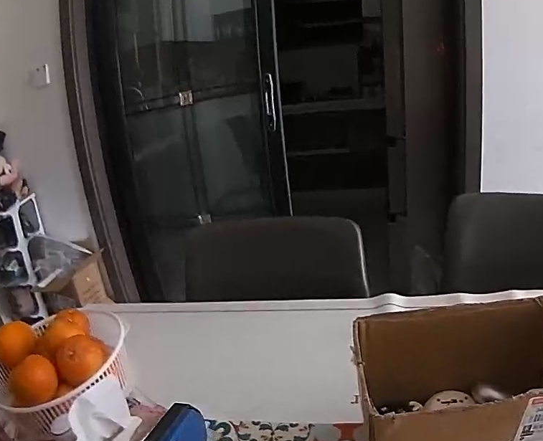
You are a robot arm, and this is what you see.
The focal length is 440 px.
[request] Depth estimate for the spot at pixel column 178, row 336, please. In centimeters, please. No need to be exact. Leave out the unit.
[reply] 75
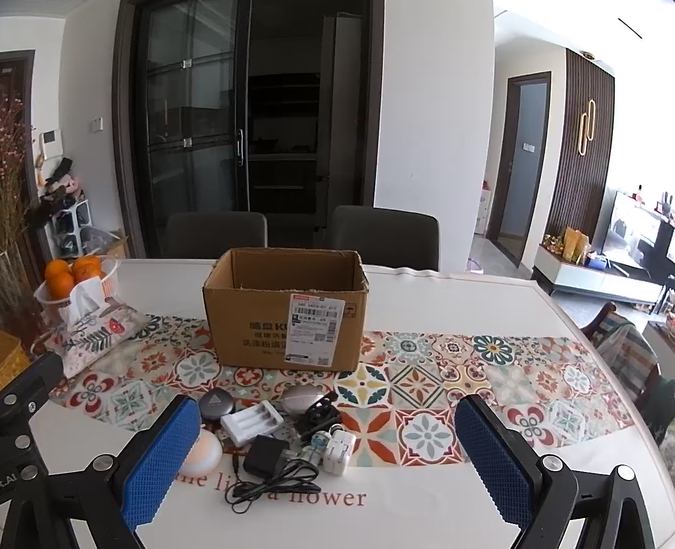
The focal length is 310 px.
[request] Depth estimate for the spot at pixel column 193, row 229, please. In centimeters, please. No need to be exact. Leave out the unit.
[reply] 91
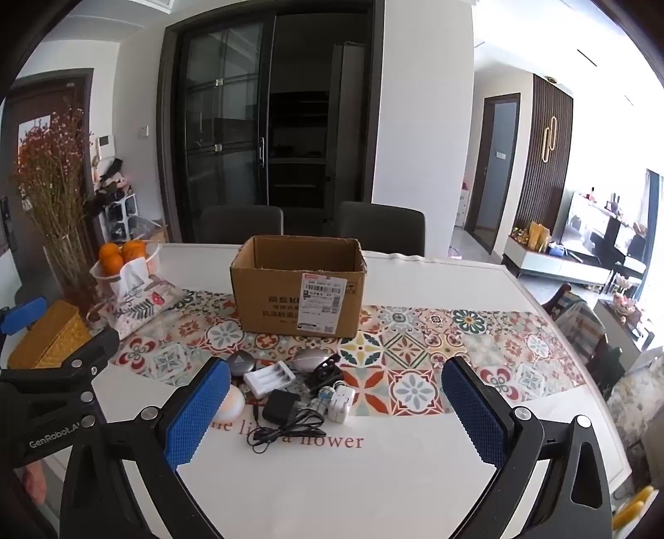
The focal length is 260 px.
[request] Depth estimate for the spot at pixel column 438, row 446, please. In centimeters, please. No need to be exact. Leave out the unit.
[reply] 31
